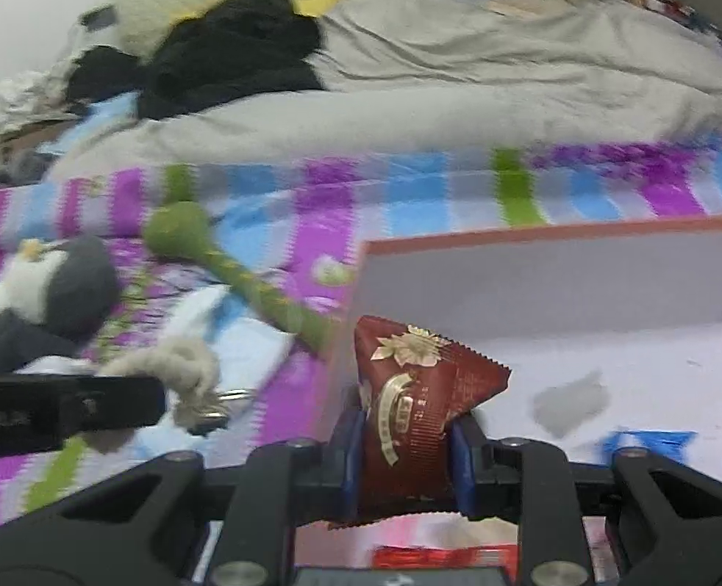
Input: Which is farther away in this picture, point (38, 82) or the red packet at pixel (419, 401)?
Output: point (38, 82)
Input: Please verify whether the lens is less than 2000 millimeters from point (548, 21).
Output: yep
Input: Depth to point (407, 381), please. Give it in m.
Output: 0.137 meters
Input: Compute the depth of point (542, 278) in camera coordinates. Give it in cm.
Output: 44.1 centimeters
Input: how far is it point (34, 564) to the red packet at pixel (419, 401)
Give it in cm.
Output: 9.8 centimeters
